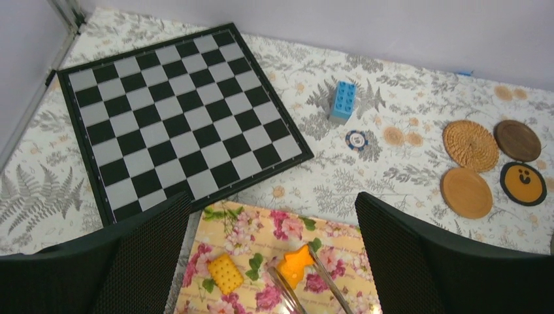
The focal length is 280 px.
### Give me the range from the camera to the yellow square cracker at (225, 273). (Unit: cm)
The yellow square cracker at (225, 273) sits about 37.4 cm away.

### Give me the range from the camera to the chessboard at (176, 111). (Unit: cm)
The chessboard at (176, 111) sits about 45.3 cm away.

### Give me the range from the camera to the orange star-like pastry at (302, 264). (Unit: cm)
The orange star-like pastry at (302, 264) sits about 34.1 cm away.

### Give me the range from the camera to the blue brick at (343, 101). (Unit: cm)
The blue brick at (343, 101) sits about 47.8 cm away.

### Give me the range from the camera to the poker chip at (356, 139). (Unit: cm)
The poker chip at (356, 139) sits about 49.5 cm away.

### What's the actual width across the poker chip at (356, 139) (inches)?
The poker chip at (356, 139): about 1.6 in.

